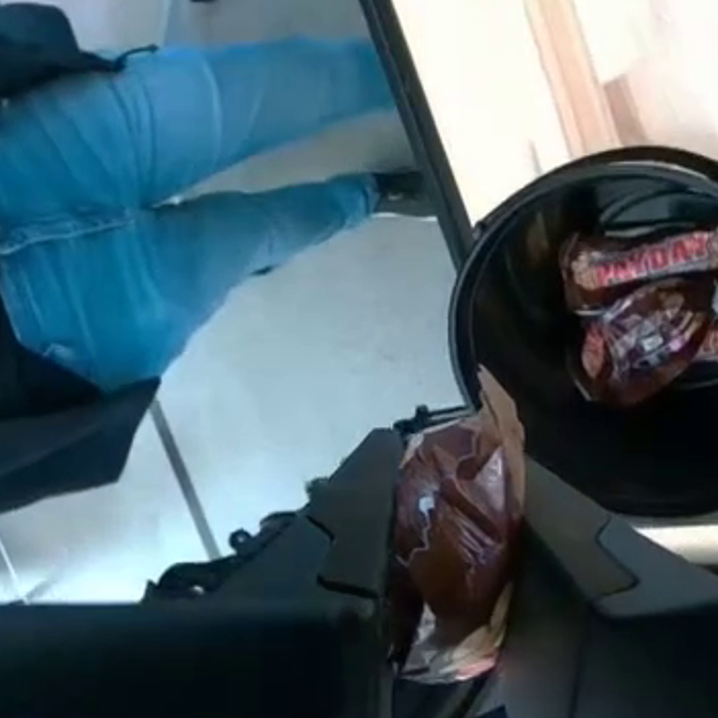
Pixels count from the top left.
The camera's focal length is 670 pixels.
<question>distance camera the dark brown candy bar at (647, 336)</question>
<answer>roughly 31.3 cm</answer>
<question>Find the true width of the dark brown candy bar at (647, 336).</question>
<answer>roughly 4.5 cm</answer>
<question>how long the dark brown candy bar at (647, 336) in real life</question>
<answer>roughly 6.9 cm</answer>
